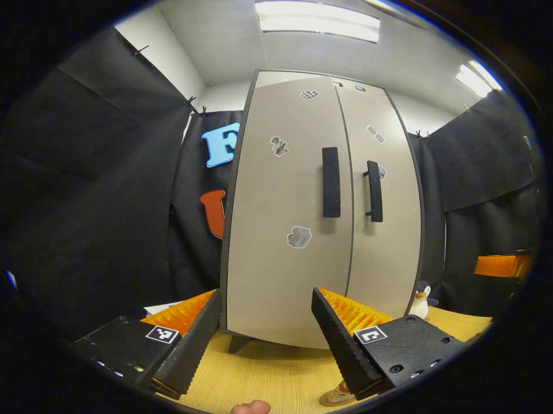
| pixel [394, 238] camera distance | 338 millimeters |
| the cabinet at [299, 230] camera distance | 332 millimeters |
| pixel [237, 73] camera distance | 1437 millimeters |
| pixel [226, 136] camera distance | 987 millimeters |
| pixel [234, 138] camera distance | 968 millimeters |
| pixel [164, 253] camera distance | 786 millimeters |
